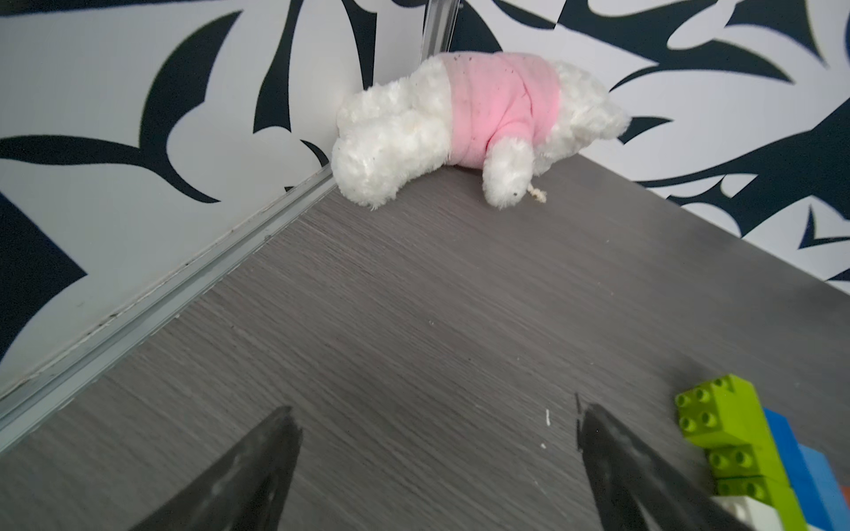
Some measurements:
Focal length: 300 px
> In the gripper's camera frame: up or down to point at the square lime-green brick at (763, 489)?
down
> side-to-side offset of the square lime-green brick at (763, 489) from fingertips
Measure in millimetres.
204 right
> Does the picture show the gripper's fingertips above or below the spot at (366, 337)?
below
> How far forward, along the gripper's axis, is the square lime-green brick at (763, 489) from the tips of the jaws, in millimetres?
40
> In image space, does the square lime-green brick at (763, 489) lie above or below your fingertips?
below
